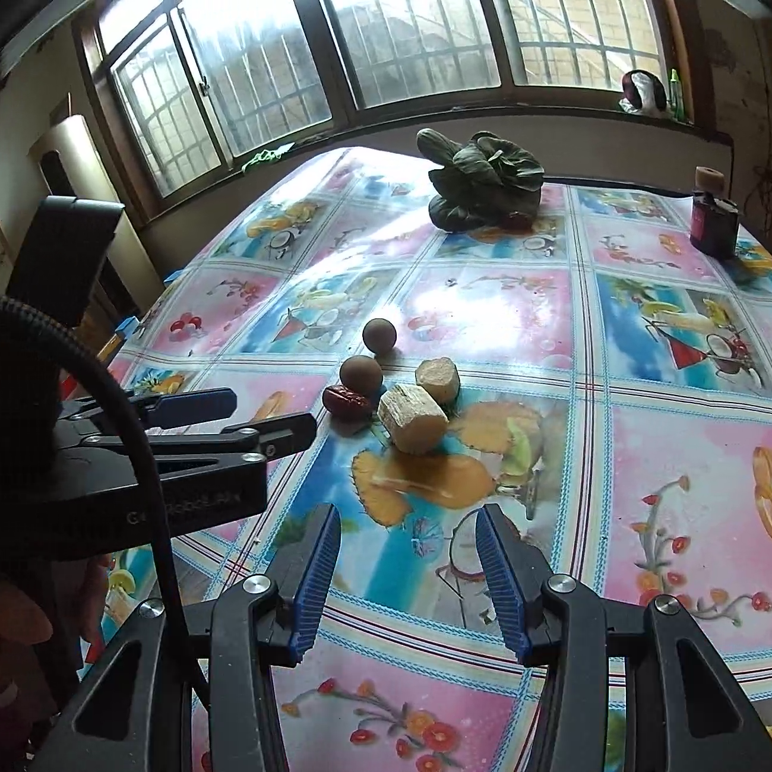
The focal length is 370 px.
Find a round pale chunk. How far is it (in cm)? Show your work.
Position in the image: (437, 378)
Opposite edges: (422, 361), (458, 394)
Size in the image = √((458 - 422)² + (394 - 361)²) = 49 px
True size ≈ 2.8 cm
Depth = focal length × true size / size in the image = 370 × 2.8 / 49 = 21.1 cm
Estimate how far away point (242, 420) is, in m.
0.234
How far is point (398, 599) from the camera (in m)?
0.138
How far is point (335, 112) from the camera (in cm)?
102.9
